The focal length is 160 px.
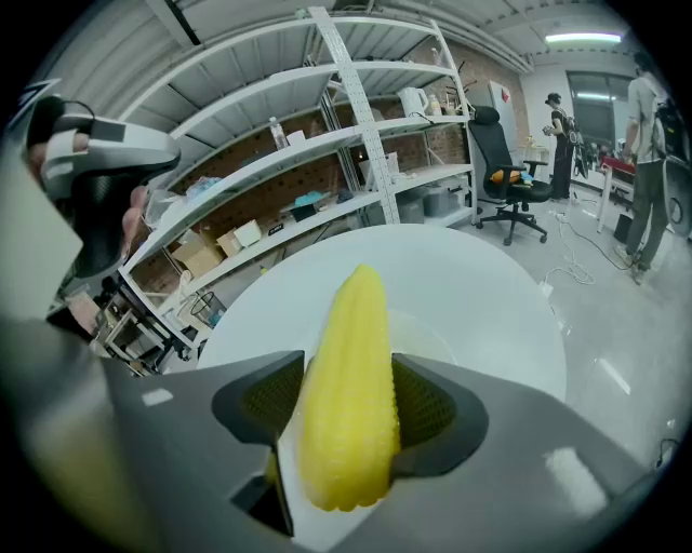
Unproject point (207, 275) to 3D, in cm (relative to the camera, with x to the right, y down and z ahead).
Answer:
(-90.2, 0.8, 85.9)

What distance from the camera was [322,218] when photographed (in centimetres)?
95.1

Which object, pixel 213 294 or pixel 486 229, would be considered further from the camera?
pixel 486 229

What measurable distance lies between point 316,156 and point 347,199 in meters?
0.62

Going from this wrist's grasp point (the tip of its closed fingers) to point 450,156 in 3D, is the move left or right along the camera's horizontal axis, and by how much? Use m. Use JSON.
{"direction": "right", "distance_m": 1.283}

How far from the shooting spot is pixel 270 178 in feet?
4.04

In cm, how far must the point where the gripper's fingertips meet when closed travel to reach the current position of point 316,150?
117.4

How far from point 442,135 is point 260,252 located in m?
2.28

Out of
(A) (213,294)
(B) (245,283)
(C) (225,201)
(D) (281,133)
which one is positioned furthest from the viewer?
(B) (245,283)

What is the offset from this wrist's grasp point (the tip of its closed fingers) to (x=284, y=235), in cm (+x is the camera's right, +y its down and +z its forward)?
(-36.6, -28.6, 81.9)

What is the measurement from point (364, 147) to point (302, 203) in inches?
36.94

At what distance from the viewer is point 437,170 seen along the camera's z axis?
113.5 centimetres

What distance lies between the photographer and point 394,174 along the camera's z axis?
1021mm

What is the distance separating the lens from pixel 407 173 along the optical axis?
4.442 ft

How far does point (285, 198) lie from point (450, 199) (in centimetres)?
145.8

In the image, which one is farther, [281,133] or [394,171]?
[394,171]

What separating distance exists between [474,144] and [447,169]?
1.137ft

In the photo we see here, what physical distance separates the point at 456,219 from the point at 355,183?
3.208 ft

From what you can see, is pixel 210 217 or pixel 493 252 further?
pixel 210 217

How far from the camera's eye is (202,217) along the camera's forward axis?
116.8cm

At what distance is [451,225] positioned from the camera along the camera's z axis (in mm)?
1455

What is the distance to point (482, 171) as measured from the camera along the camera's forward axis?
113.4cm

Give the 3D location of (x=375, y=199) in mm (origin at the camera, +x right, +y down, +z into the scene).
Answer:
(183, -484, 977)

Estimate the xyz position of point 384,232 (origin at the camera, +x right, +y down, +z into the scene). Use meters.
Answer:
(0.081, -0.091, 0.340)

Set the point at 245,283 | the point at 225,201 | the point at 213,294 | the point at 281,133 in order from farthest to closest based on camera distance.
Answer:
1. the point at 245,283
2. the point at 225,201
3. the point at 213,294
4. the point at 281,133

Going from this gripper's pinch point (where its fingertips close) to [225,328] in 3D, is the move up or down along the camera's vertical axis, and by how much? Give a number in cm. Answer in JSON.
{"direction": "down", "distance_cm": 4.5}

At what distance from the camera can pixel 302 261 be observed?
1.206 feet
